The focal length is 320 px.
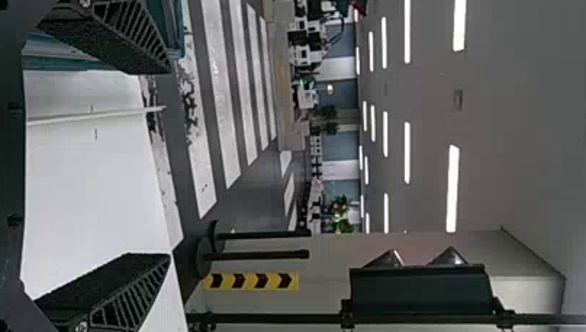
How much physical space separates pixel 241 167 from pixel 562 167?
3.02m

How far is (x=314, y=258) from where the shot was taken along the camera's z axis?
276.4 cm

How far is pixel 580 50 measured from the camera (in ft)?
6.57

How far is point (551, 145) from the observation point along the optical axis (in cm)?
229.9

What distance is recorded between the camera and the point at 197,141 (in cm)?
262.1

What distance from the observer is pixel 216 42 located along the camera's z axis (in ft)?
10.46

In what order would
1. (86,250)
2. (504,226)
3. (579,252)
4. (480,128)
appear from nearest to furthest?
(86,250), (579,252), (504,226), (480,128)

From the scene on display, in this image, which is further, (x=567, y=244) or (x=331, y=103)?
(x=331, y=103)

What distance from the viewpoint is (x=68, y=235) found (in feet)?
1.36

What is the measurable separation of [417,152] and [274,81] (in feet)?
10.31

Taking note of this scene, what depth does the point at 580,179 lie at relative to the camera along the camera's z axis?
206.0 cm

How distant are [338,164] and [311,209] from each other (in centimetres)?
254.2

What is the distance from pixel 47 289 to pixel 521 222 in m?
3.26

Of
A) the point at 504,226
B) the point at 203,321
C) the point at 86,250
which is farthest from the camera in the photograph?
the point at 504,226

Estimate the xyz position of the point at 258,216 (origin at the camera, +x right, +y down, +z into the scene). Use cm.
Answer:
(-50.0, 74.3, 461.3)

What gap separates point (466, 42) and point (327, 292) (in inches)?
122.43

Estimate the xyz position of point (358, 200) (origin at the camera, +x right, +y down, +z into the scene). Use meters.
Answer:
(2.447, 1.292, 11.739)

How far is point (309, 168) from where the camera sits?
38.723ft

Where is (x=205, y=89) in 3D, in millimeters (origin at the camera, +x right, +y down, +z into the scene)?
(-798, -701, 2842)

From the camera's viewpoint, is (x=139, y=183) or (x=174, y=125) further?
(x=174, y=125)

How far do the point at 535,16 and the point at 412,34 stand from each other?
3.43 meters

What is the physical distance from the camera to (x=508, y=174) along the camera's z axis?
2.86 m

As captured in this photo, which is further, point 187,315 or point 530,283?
point 530,283
